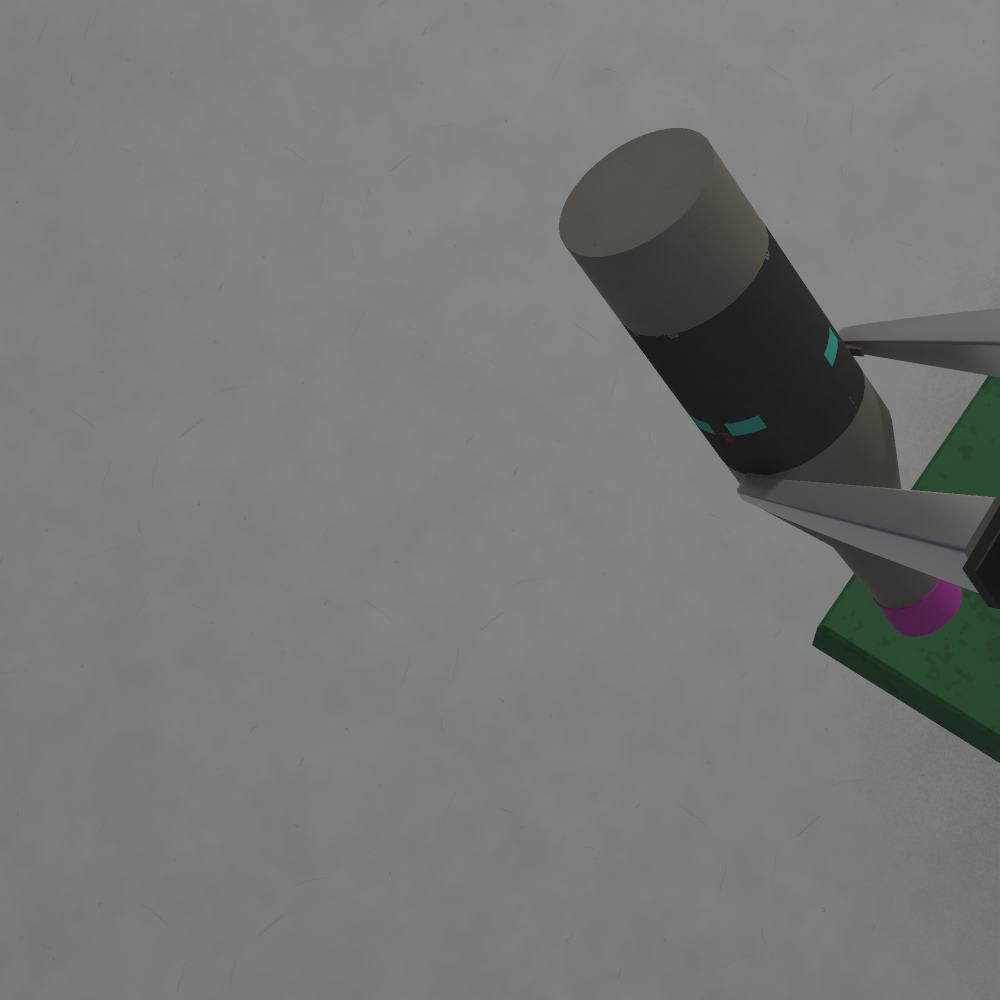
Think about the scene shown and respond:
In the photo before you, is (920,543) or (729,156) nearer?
(920,543)

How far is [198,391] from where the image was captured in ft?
7.586

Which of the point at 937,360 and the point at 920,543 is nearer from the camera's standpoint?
the point at 920,543

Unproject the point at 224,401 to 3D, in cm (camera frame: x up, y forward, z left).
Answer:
(8.0, 230.9, 22.3)

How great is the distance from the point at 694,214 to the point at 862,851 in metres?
1.294

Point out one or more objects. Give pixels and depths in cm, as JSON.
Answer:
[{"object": "bottle", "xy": [740, 339], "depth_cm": 97.2}]

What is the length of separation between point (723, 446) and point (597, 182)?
4.20 inches

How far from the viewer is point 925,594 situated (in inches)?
42.42

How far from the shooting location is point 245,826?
2176mm

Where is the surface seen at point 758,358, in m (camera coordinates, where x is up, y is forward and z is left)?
(0.049, 0.978, -0.089)

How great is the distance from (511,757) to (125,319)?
19.29 inches

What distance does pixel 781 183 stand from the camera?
7.816 ft

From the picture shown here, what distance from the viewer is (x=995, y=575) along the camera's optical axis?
92.1 centimetres

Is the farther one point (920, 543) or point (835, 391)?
point (835, 391)

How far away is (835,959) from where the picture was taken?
2.136 meters

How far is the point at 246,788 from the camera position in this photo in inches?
86.10

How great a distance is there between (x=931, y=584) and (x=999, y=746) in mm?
270

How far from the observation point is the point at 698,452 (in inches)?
90.19
